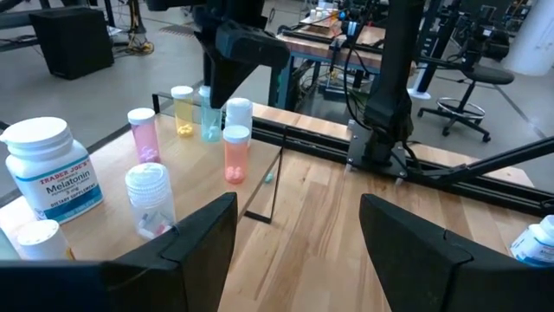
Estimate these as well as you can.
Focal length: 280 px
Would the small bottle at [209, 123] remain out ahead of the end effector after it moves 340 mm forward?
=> No
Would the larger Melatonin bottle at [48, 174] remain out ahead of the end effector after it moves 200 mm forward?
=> No
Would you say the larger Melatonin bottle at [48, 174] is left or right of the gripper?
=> Left
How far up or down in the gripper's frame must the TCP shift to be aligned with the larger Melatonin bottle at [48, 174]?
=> Down: 30 mm
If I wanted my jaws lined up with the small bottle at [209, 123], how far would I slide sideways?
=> Left: 91 mm
